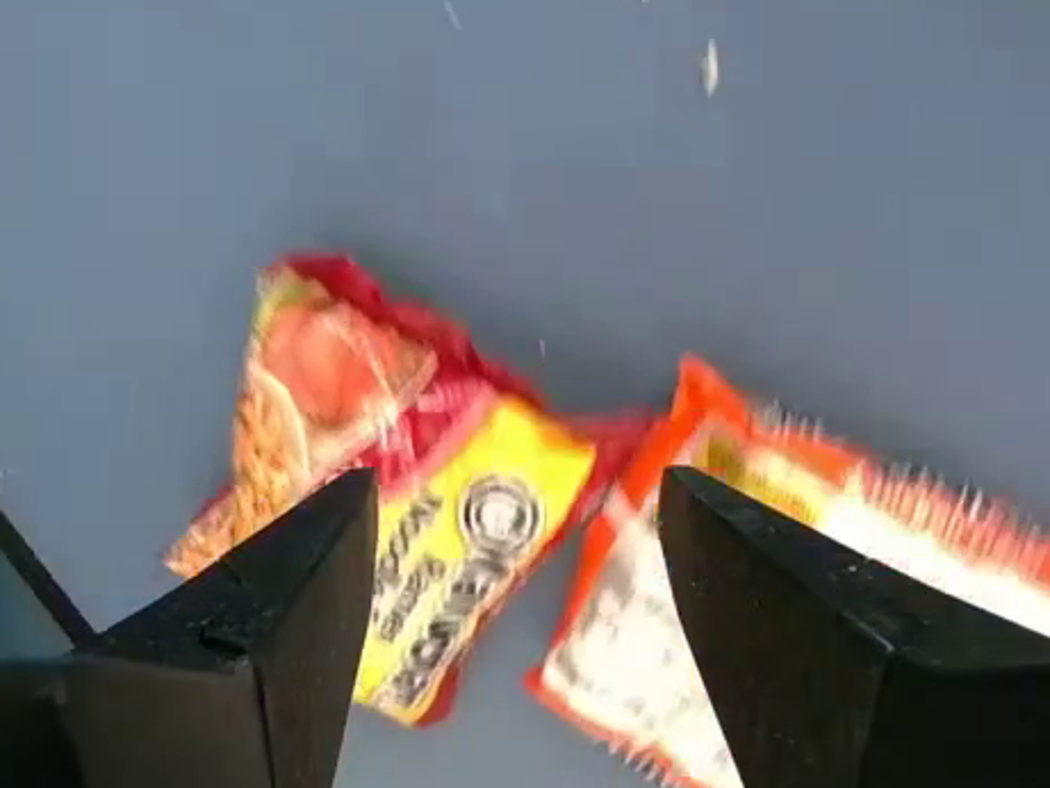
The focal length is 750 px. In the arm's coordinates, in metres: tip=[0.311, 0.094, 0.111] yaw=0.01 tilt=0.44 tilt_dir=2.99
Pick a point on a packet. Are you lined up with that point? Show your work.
Packet: pixel (616, 679)
Spot straight below the gripper: (676, 349)
Offset right in the image ≈ -0.005 m
Offset up in the image ≈ -0.089 m
Image right, in the arm's axes = (cos(yaw), sin(yaw)) = (cos(0.01), sin(0.01)) = (1.000, 0.010)
Image up, in the arm's axes = (-sin(yaw), cos(yaw)) = (-0.010, 1.000)
Move = offset right * image right + offset up * image up = -0.005 * (1.000, 0.010) + (-0.089) * (-0.010, 1.000) = (-0.004, -0.089) m
Goal = tip + move = (0.311, 0.094) + (-0.004, -0.089) = (0.307, 0.005) m
Length of the move = sqrt((-0.004)^2 + (-0.089)^2) = 0.089 m
Lined up (within 0.02 m)? 0.089 >= 0.02, so no
